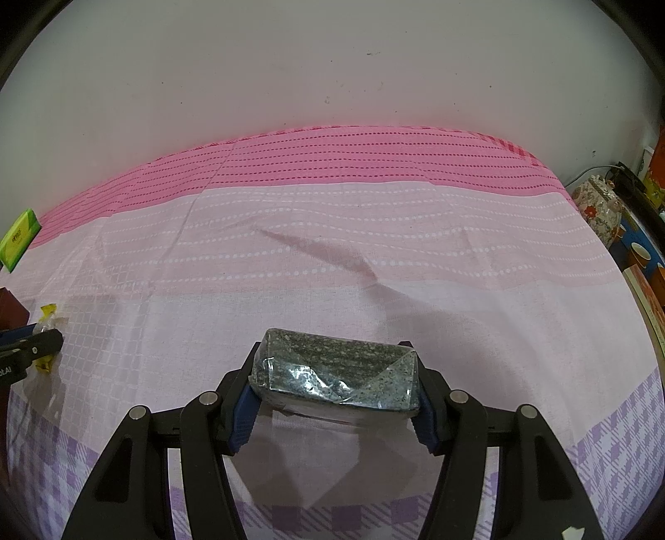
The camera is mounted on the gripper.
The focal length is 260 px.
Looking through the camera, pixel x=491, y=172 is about 25.1 cm away.
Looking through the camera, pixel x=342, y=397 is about 8.0 cm away.
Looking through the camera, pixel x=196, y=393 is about 10.9 cm away.
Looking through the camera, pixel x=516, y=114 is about 27.4 cm away.
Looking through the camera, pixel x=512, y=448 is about 5.0 cm away.
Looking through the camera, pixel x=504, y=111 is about 27.6 cm away.
